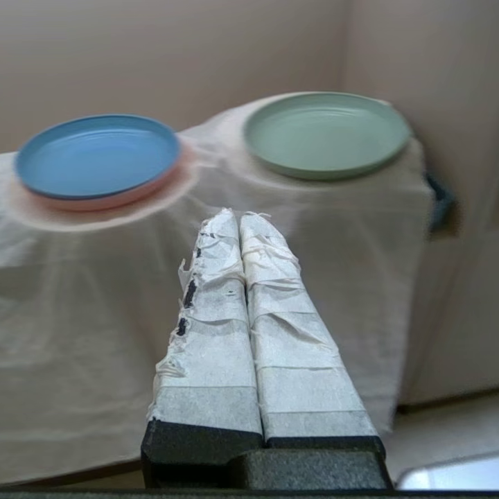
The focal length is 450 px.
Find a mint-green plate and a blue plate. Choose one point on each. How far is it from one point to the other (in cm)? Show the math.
Mint-green plate: at (324, 136), depth ≈ 57.3 cm
Blue plate: at (99, 154), depth ≈ 56.2 cm
Difference across the image ≈ 28.5 cm
Depth difference = 57.3 - 56.2 = 1.1 cm
Total distance = √(difference across the image² + depth difference²) = √(28.5² + 1.1²) = 28.5 cm
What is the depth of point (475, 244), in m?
0.532
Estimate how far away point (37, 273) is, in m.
0.452
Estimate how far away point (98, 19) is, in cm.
63.8
